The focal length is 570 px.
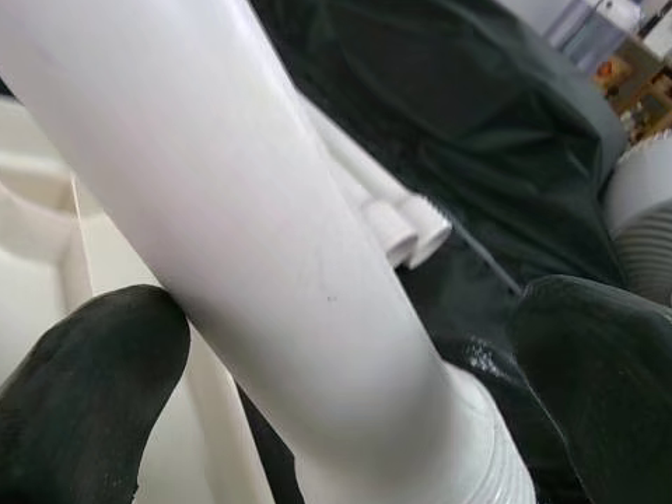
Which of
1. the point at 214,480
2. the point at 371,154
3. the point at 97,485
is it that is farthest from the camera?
the point at 371,154

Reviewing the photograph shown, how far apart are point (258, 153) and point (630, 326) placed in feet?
0.172

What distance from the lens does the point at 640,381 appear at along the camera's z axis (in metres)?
0.069

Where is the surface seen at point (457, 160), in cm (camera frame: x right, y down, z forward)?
(13.0, -9.8, 62.8)

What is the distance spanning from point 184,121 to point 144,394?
3.8 centimetres

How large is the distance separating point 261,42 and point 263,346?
4.2 cm

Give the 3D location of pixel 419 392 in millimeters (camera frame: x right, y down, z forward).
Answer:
(14, 23, 94)

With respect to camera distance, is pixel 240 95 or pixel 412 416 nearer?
pixel 240 95

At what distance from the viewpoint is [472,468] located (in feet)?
0.335

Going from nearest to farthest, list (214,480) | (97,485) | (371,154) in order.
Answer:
(97,485)
(214,480)
(371,154)

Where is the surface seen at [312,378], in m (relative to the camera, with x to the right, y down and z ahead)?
(-0.003, 0.019, 0.085)

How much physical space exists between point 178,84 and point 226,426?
194mm

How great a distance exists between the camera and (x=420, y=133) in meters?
0.635

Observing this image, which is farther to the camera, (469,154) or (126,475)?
(469,154)

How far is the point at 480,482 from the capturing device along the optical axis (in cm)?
10.3

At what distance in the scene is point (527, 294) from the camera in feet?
0.299

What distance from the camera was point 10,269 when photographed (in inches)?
9.55

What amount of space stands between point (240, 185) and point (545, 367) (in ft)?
0.174

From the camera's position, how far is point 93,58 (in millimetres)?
64

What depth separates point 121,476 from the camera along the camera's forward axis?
0.229 ft

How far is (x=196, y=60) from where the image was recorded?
67mm

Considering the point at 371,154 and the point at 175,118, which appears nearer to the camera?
the point at 175,118
